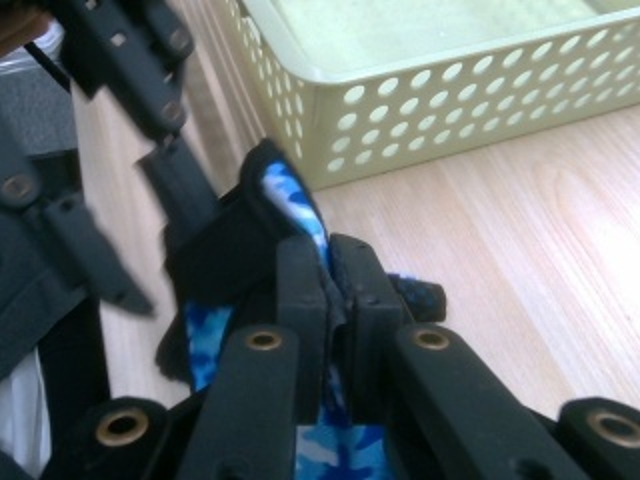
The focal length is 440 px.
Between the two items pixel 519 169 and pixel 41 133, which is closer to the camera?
pixel 519 169

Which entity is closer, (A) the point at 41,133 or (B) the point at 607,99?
(B) the point at 607,99

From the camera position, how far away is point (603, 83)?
0.797 feet

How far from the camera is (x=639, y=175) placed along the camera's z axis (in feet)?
0.858

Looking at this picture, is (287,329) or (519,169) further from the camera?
(519,169)

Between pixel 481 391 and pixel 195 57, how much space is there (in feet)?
0.907

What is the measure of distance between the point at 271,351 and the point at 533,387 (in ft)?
0.569

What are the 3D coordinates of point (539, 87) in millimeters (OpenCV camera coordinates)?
(105, -74, 220)

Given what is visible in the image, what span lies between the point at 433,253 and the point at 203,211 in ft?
0.435

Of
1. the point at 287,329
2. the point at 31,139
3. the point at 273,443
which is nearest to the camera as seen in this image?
the point at 273,443

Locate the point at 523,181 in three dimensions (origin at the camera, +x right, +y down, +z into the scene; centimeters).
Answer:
(11.1, -3.3, 25.1)

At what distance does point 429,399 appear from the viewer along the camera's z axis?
2.24 inches

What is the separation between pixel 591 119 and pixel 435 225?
133 millimetres

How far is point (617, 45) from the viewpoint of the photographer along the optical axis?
212 mm

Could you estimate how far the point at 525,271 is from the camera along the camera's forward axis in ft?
0.736

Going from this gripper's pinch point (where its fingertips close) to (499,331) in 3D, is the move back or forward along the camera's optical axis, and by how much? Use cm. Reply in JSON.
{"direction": "forward", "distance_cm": 9.5}

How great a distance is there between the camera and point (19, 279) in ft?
0.902

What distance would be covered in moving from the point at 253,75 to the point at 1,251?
0.216m

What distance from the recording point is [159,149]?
126 mm

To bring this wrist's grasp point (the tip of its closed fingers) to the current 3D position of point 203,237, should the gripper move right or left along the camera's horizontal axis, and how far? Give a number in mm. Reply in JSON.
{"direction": "left", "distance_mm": 29}

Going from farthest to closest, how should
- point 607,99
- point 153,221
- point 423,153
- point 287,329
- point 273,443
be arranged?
point 607,99 → point 423,153 → point 153,221 → point 287,329 → point 273,443

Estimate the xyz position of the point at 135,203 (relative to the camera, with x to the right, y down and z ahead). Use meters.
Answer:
(-0.097, -0.019, 0.220)

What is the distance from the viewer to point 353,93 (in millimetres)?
172

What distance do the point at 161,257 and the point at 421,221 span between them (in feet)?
0.438

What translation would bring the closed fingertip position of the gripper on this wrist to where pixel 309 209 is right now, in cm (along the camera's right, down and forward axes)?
(-0.1, -1.4, -1.2)

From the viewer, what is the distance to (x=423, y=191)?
0.792 ft

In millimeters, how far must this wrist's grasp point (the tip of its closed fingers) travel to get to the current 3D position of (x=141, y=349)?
114
